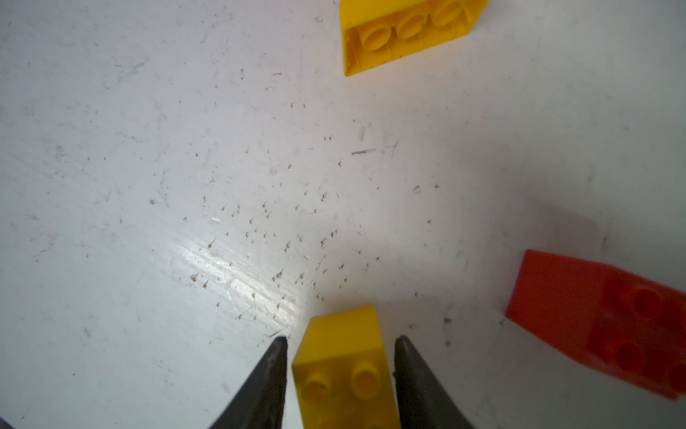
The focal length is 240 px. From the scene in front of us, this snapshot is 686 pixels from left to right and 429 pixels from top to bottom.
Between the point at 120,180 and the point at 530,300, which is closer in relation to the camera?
the point at 530,300

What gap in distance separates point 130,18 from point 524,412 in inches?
10.61

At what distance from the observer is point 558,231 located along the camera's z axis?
0.114 meters

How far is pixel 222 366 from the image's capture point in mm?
119

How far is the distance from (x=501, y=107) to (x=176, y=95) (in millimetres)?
164

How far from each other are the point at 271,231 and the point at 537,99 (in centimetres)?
14.3

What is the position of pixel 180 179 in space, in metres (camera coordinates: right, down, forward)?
(-0.082, -0.016, 0.123)

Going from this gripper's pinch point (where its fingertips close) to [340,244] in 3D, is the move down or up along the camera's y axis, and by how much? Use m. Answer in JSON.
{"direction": "up", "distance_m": 0.036}

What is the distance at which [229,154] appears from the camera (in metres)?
0.122

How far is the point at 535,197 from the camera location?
11.5 cm

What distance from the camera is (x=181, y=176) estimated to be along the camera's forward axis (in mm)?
123

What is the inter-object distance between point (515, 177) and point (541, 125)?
0.027 meters

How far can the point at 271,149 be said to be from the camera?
0.398 ft

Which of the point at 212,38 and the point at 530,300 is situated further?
the point at 212,38

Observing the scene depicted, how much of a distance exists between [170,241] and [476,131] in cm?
16.1

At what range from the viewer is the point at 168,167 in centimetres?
12.3

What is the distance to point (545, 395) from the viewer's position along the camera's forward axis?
4.44 inches

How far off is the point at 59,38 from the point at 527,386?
0.947 ft

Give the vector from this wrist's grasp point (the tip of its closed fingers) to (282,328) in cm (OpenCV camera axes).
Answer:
(-3.0, 0.3, 2.4)

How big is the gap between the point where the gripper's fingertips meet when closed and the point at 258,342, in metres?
0.049

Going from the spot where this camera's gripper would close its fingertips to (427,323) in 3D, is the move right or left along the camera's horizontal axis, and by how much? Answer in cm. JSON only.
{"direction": "right", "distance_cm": 4.1}

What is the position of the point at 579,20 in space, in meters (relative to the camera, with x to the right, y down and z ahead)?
(0.116, -0.087, 0.117)

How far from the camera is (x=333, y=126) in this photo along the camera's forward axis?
120 millimetres

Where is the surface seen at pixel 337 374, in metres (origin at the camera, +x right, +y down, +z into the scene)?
(-0.001, 0.048, 0.076)
